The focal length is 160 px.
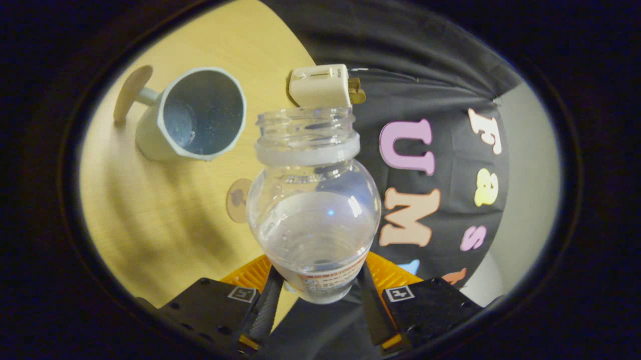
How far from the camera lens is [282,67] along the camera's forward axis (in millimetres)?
304

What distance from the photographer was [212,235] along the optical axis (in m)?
0.179

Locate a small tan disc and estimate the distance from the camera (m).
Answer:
(236,200), 0.231 m

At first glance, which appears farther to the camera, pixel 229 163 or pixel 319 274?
pixel 229 163

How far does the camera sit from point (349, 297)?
78.3 cm

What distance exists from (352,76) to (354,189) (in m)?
1.093

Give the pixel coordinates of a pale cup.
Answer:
(198, 115)

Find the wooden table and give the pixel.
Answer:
(165, 225)

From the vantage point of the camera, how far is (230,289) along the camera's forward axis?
0.204 feet

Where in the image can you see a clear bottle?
(315, 209)

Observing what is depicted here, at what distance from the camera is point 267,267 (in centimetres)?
10.3

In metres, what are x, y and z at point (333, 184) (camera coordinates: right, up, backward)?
(0.004, 0.001, -0.068)

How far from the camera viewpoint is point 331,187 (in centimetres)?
6.8

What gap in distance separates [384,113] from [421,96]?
0.310 m

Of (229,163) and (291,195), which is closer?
(291,195)

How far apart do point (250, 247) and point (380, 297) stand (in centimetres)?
26.4

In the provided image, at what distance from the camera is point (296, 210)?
66 millimetres

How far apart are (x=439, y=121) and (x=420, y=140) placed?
0.215 meters

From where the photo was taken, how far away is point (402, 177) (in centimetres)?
77.3

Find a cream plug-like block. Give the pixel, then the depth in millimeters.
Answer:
[323, 85], 335 millimeters

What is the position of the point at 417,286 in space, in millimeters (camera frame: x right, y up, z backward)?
(54, -66, -65)
